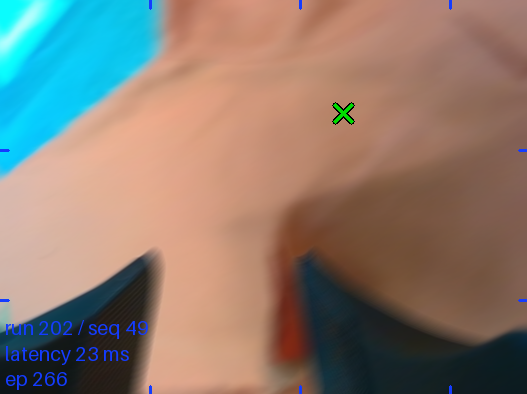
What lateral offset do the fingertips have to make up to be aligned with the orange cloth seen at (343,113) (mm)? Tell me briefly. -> For the orange cloth seen at (343,113): 46 mm right.
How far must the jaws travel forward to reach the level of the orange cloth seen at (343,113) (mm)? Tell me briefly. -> Approximately 47 mm.
